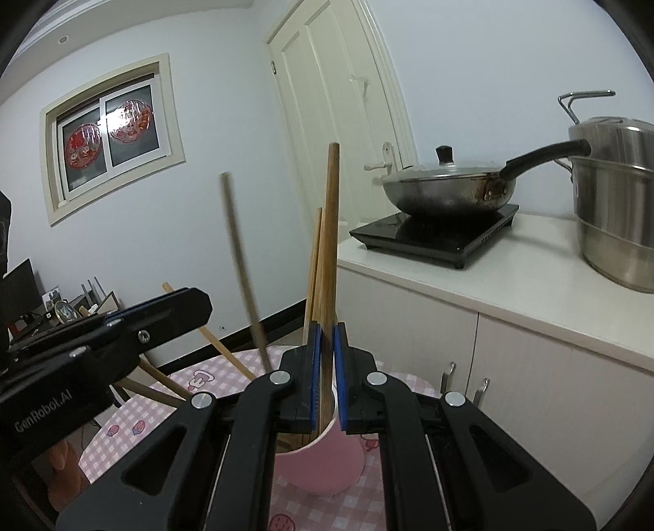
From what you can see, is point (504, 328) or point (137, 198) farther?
point (137, 198)

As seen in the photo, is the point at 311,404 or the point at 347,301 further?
the point at 347,301

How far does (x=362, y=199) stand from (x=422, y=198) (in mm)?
751

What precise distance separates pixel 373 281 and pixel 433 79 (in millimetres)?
691

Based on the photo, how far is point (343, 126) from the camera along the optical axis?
3.454 feet

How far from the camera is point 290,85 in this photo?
4.045ft

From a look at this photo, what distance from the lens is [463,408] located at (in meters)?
0.063

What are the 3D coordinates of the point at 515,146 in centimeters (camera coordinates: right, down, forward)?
(52.3, -33.2, 49.2)

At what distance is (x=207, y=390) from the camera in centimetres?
33.1

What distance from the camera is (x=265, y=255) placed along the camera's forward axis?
5.391ft

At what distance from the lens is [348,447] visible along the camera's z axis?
154 millimetres

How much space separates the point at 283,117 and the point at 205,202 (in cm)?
74.9

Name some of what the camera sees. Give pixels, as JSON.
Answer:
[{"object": "thicker wooden stick", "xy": [330, 245]}]

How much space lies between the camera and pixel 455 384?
36.0cm

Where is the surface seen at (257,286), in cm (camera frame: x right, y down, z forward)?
(-45.7, 13.9, 166.2)

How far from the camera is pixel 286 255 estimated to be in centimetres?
172.3

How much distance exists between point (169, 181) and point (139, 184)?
196 mm

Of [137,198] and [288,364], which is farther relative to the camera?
[137,198]
